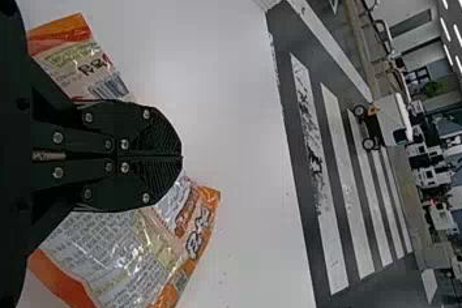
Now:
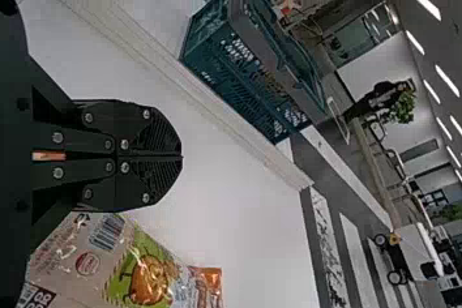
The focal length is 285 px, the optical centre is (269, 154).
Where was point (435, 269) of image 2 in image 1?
[405, 134]
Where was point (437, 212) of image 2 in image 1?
[418, 89]
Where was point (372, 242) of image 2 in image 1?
[351, 113]
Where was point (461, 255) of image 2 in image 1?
[432, 126]
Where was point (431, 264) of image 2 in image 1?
[403, 130]
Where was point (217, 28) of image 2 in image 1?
out of view
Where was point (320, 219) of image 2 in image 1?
[300, 88]
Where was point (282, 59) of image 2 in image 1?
out of view
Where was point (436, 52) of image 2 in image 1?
out of view
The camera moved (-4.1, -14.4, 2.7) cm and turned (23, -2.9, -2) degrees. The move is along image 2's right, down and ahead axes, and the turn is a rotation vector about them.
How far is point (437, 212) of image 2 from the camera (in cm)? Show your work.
In image 1: (418, 89)
Lens distortion: small
Corrected for the turn = (418, 89) rotated by (-23, 2.9, 2) degrees = (436, 211)
Shift in x = 436 - 437 = -1 px, too small to triangulate
Estimated depth ≈ 1363.6 cm
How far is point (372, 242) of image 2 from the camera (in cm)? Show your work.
In image 1: (351, 113)
Lens distortion: small
Corrected for the turn = (351, 113) rotated by (-23, 2.9, 2) degrees = (369, 233)
Shift in y = 233 - 242 = -9 px, too small to triangulate
Estimated depth ≈ 418.8 cm
